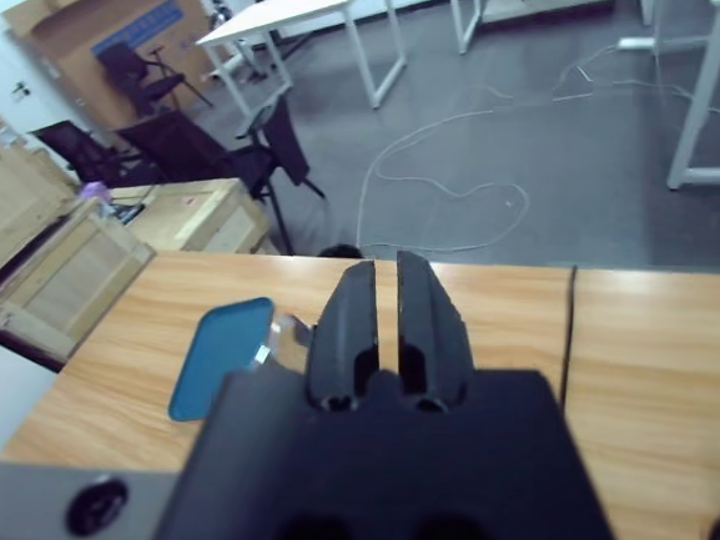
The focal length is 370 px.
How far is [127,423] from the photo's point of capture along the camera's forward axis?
68.8 cm

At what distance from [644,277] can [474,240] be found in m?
1.201

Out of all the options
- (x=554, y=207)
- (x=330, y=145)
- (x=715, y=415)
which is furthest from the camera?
(x=330, y=145)

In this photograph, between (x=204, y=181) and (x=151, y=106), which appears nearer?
(x=204, y=181)

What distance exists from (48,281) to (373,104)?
8.266 ft

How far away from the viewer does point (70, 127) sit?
204.2cm

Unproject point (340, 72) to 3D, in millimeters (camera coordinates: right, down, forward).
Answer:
(-195, -1966, 3784)

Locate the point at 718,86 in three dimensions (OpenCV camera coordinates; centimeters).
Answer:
(189.9, -98.0, 182.6)

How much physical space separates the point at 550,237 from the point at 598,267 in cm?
23.8

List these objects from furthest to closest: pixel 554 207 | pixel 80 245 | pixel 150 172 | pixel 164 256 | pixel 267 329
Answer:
pixel 150 172, pixel 554 207, pixel 80 245, pixel 164 256, pixel 267 329

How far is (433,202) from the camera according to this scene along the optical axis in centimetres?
198.1

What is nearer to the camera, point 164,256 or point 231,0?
point 164,256

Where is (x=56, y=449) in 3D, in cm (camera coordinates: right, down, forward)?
(-56.9, 33.8, 70.6)

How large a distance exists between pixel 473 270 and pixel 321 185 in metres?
1.989

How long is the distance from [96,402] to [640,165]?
7.130 feet

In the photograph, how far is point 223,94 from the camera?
15.032 ft

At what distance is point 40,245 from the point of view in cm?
106.0

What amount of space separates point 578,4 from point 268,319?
360.2cm

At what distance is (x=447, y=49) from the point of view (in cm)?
328.8

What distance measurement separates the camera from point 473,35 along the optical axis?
10.810 feet

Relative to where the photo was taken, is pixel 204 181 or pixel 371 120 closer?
pixel 204 181

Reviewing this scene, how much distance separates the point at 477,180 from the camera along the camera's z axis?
77.97 inches

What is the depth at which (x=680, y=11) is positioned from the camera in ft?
6.627
